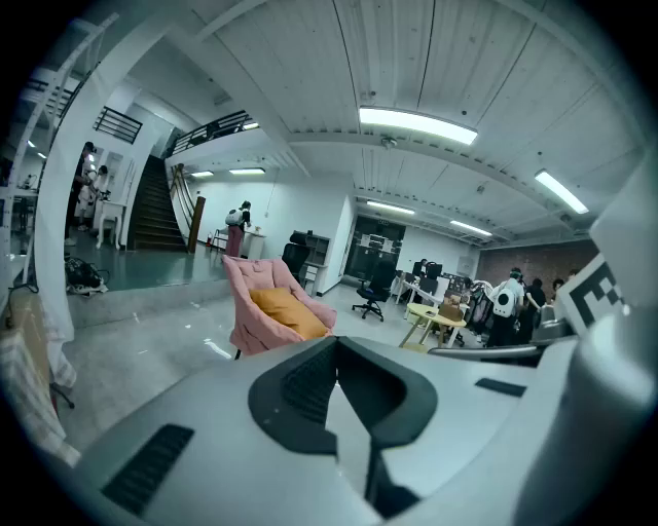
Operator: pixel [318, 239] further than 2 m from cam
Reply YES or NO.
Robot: YES
